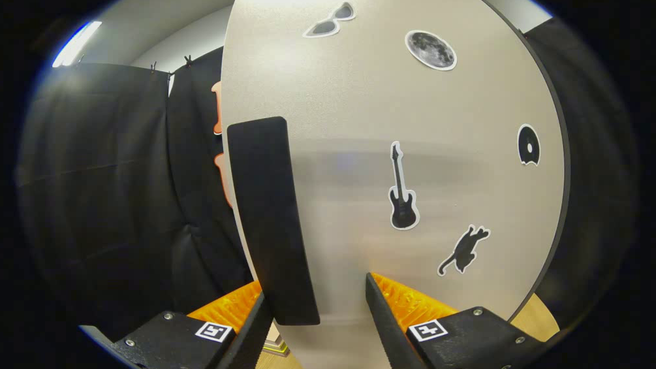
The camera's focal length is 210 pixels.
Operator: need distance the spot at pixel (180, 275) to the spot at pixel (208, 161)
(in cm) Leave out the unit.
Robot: 57.5
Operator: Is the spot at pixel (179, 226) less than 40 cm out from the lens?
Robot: no
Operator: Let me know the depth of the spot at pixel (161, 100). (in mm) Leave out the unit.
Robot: 758
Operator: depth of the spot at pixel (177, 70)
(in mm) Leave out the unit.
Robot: 797
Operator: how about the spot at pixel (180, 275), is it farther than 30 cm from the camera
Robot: yes
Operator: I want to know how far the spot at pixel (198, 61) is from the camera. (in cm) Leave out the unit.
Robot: 76.7
